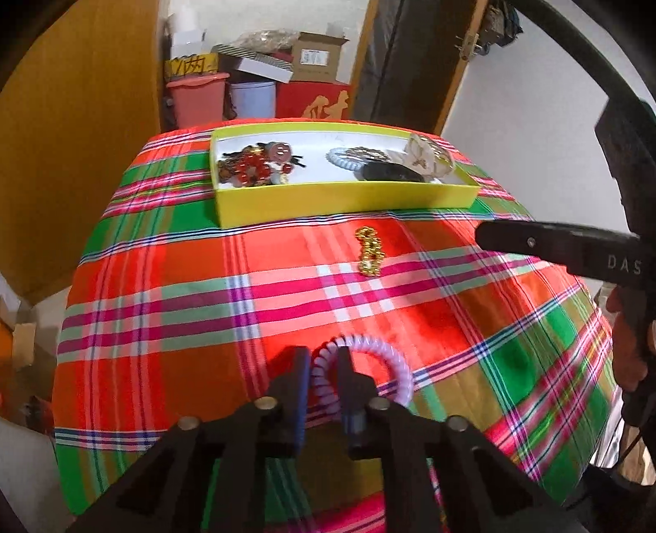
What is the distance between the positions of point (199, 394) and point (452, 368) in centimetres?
14.3

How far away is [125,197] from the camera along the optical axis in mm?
190

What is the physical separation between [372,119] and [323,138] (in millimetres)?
1751

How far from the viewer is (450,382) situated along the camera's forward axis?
12.6cm

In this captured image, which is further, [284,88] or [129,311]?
[284,88]

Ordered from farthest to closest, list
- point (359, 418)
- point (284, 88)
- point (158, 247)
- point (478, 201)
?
1. point (284, 88)
2. point (478, 201)
3. point (158, 247)
4. point (359, 418)

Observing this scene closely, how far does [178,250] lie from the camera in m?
0.155

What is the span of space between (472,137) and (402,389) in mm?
2091

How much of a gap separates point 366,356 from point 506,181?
194.7 cm

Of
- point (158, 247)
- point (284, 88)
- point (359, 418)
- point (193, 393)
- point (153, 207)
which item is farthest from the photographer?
point (284, 88)

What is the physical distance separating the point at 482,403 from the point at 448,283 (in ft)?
0.306

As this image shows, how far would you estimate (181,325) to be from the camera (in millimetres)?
122

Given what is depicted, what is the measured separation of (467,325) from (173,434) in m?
0.178

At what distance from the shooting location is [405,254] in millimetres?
190

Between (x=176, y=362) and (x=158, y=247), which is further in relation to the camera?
(x=158, y=247)

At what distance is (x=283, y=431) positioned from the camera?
0.065 metres

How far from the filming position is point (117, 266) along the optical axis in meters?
0.136

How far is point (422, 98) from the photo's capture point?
5.538 feet

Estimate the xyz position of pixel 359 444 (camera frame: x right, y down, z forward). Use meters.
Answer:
(0.010, 0.053, 0.062)

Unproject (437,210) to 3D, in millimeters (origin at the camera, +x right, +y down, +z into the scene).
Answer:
(117, -62, 252)

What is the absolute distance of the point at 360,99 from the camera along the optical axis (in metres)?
1.528

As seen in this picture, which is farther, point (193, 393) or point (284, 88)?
point (284, 88)

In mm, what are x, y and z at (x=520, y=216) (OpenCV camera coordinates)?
(295, -84, 305)
